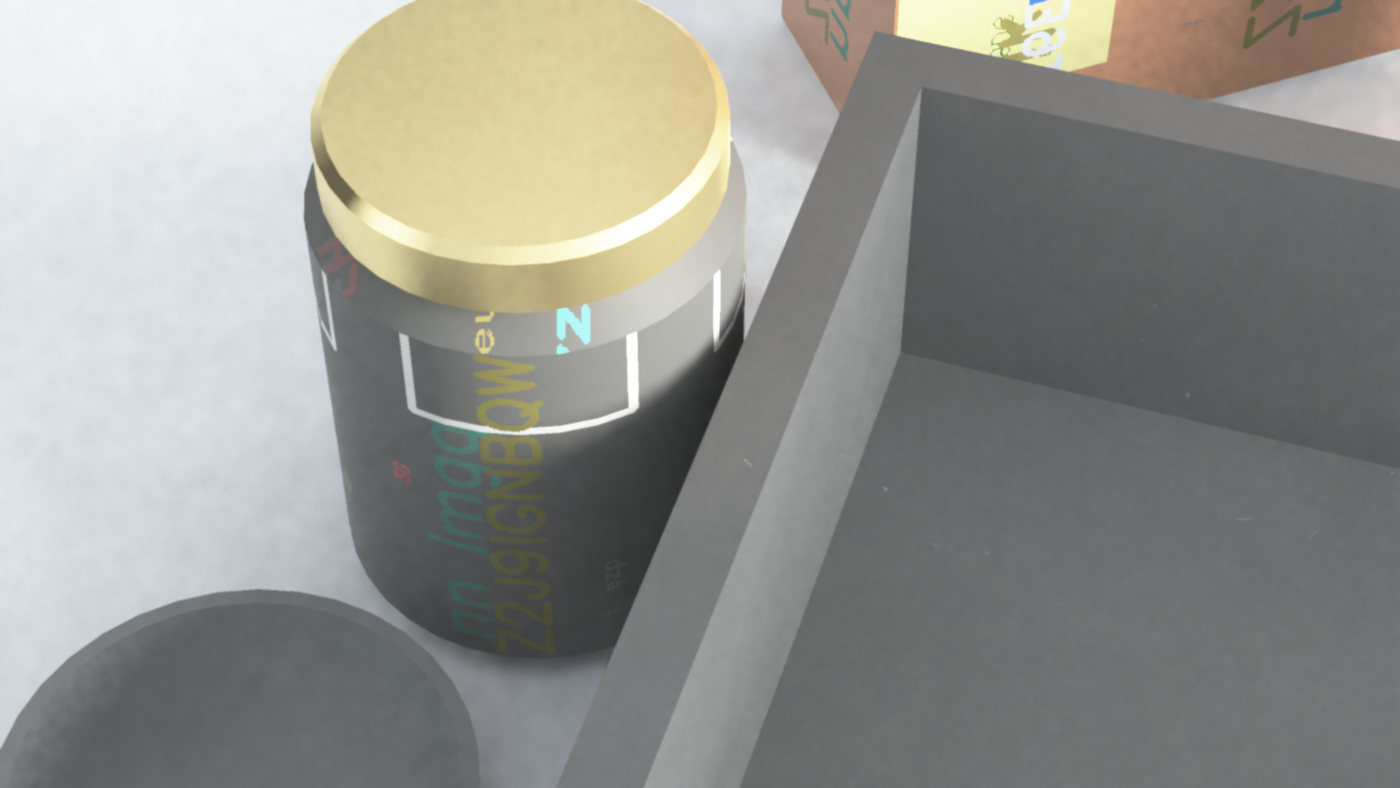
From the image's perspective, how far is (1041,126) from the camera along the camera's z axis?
0.505 meters

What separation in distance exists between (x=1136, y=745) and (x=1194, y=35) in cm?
17.4

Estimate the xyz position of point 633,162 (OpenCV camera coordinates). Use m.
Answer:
(-0.011, -0.037, 0.447)

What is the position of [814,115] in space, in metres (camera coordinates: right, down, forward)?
(0.025, -0.061, 0.612)

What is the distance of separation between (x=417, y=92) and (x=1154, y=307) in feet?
0.509

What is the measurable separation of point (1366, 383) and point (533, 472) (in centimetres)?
16.6

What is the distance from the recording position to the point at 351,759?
49.2 centimetres

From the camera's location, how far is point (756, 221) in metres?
0.590

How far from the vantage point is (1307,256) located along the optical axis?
0.508 metres

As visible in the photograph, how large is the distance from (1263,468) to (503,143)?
0.581ft

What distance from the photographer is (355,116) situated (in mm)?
454

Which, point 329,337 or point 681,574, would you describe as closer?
point 681,574

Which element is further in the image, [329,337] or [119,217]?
[119,217]

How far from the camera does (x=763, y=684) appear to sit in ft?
1.612

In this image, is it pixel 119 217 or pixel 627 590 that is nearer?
pixel 627 590

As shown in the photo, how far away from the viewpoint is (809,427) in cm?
47.5

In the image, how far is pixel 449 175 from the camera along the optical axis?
44.5cm
